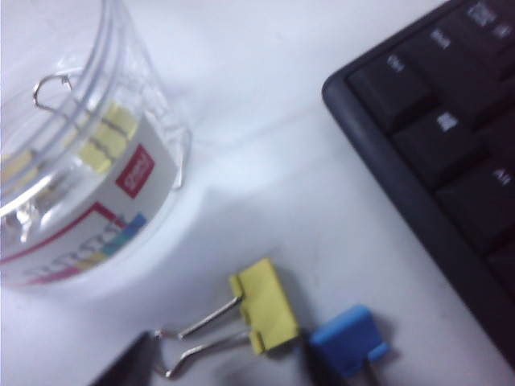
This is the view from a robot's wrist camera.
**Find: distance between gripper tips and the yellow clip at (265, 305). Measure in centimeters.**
Distance is 1.8 cm.

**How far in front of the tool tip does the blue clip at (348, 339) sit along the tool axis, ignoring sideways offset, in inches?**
I'd say 0.4 in.

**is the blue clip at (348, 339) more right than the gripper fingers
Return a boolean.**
true

